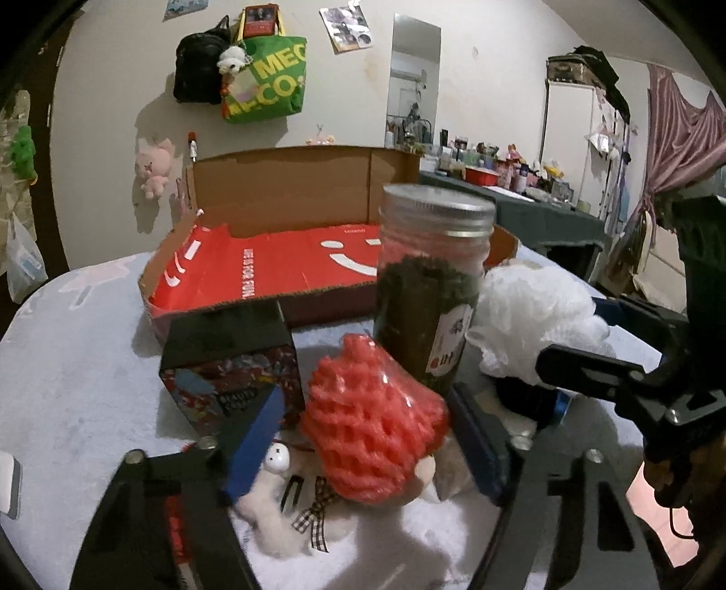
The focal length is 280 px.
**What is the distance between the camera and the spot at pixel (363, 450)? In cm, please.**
8.8 cm.

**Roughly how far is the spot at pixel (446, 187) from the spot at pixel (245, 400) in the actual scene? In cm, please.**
112.6 cm.

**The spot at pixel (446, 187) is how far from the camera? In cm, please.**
101.9 cm.

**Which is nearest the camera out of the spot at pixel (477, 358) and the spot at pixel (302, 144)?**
The spot at pixel (477, 358).

